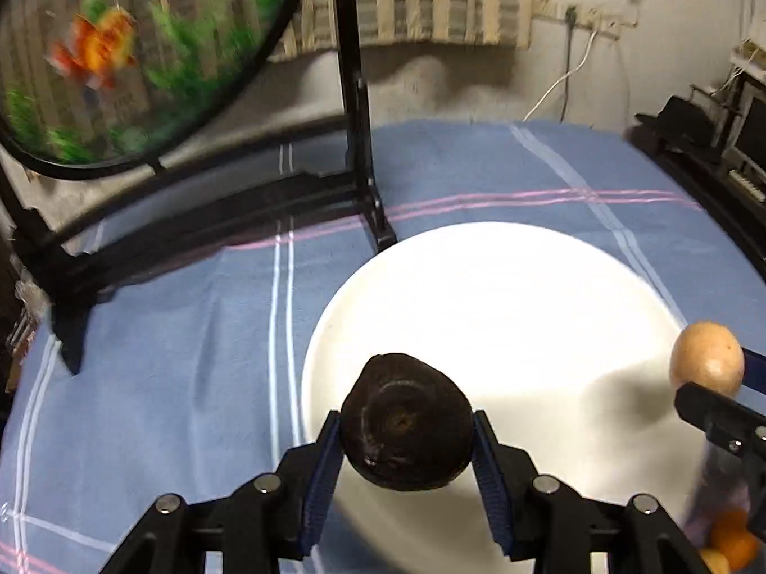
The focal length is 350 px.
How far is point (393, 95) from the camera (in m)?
0.763
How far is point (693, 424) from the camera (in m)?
0.109
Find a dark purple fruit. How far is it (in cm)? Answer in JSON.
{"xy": [406, 420], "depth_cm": 10.5}
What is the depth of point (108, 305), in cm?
26.5
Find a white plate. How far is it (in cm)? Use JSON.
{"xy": [553, 340], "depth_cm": 22.2}
